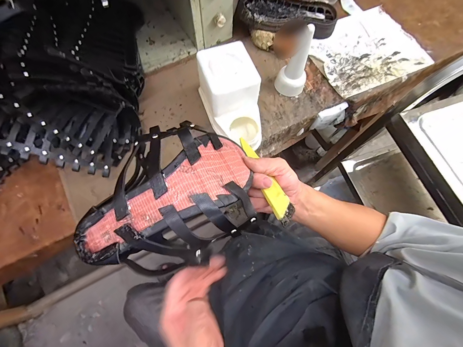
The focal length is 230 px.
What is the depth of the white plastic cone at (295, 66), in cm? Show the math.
Opposite edges: (314, 26), (280, 94)
Actual size parallel to the image plane: about 16.6 cm
Size in pixels = sqrt((314 - 280)^2 + (94 - 26)^2) = 76 px
Depth = focal length * actual size / size in pixels = 230 * 16.6 / 76 = 50.2 cm
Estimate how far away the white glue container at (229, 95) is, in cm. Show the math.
Opposite edges: (230, 42), (237, 142)
Actual size parallel to the image plane: about 21.2 cm
Size in pixels = sqrt((237 - 230)^2 + (142 - 42)^2) = 100 px
Depth = focal length * actual size / size in pixels = 230 * 21.2 / 100 = 48.8 cm
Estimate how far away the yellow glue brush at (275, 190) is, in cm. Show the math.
Opposite edges: (241, 137), (289, 220)
Actual size parallel to the image plane: about 13.1 cm
Size in pixels = sqrt((289 - 241)^2 + (220 - 137)^2) = 96 px
Depth = focal length * actual size / size in pixels = 230 * 13.1 / 96 = 31.4 cm
